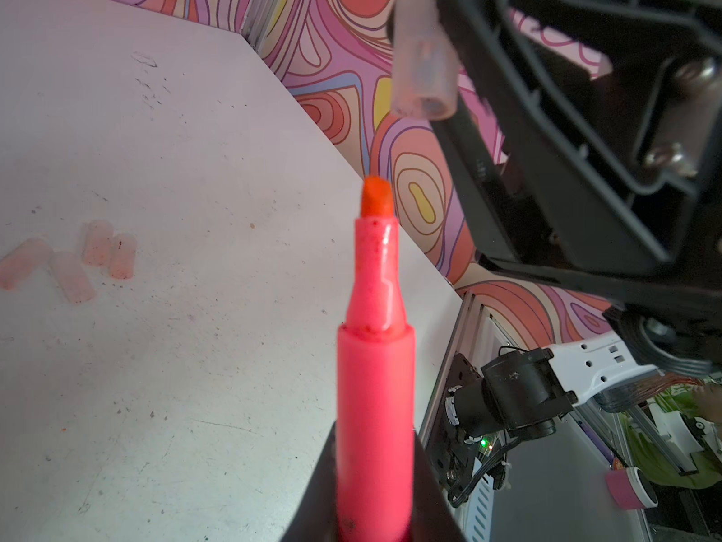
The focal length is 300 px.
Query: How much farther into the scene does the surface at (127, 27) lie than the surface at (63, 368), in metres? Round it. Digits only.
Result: 0.22
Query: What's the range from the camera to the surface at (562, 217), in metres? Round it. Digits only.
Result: 0.07
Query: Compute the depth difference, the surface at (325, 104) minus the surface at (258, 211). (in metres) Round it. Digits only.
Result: 0.28
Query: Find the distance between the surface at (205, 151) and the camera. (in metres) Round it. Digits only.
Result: 0.40
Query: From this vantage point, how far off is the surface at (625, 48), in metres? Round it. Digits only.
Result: 0.07
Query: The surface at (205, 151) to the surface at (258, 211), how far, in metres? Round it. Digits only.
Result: 0.10
